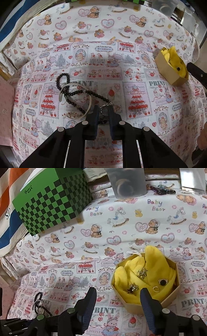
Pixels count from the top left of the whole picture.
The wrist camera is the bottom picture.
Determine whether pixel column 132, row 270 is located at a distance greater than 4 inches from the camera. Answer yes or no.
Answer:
yes
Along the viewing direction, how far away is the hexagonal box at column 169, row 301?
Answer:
14 centimetres
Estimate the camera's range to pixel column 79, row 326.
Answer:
6 centimetres
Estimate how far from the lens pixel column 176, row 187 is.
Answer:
22 centimetres
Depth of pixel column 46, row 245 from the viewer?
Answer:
33 centimetres
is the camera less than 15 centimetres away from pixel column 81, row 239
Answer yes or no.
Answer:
no
